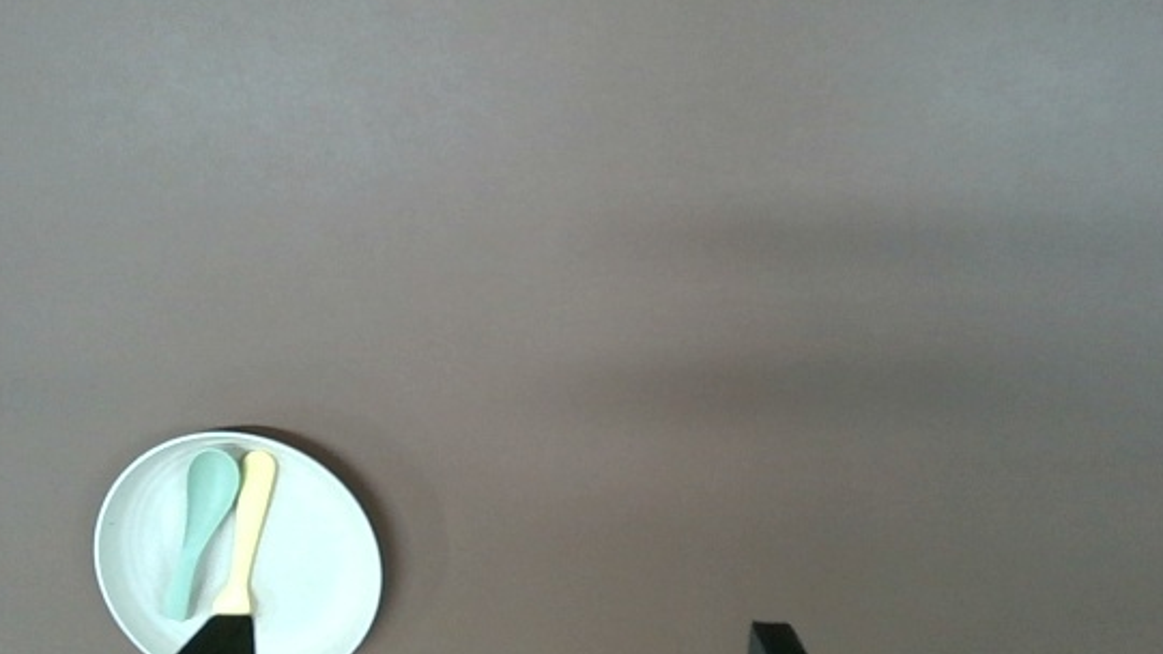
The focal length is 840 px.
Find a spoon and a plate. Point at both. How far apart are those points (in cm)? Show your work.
Spoon: at (213, 474), depth ≈ 56.0 cm
Plate: at (319, 569), depth ≈ 59.4 cm
Gap across the image ≈ 9.5 cm
Depth gap = 59.4 − 56.0 = 3.4 cm
Total distance = √(gap across the image² + depth gap²) = √(9.5² + 3.4²) = 10.1 cm
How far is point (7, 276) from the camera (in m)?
0.551
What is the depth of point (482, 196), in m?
0.534
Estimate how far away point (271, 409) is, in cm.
57.1
